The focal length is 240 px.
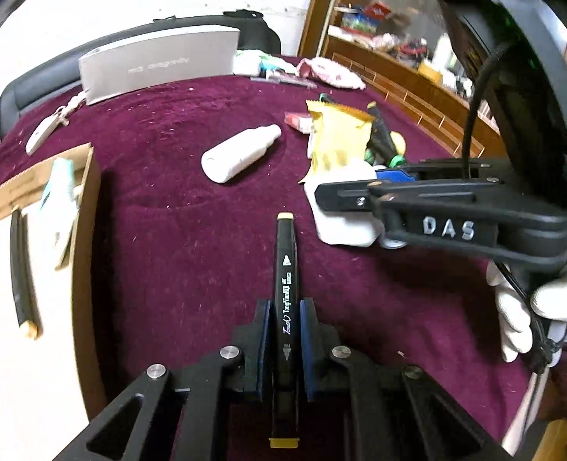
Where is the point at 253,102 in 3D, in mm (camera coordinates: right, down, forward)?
(-43, -189, 312)

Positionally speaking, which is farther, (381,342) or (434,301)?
(434,301)

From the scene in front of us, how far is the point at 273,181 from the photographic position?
0.683 ft

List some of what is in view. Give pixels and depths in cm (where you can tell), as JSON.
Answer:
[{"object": "black marker", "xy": [286, 271], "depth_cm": 13.8}, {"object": "teal packet", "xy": [58, 205]}, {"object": "cardboard box", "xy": [87, 217], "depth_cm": 12.6}, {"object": "white adapter", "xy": [346, 228], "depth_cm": 16.2}]

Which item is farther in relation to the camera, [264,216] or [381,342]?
[264,216]

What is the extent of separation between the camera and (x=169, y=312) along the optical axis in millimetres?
123

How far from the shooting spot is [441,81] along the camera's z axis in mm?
659

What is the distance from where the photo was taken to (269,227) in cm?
17.6

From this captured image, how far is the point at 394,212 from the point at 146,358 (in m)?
0.14

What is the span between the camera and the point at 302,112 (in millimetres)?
316

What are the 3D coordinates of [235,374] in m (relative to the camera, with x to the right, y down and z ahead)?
(-0.016, 0.048, 0.068)

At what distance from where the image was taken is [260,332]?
0.09 metres

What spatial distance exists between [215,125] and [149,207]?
13.9 cm

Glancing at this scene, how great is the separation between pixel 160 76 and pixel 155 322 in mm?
400

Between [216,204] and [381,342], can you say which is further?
[216,204]

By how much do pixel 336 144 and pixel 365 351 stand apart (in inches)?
6.46

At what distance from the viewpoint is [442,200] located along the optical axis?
8.1 centimetres

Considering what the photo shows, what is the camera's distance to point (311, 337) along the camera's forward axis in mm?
84
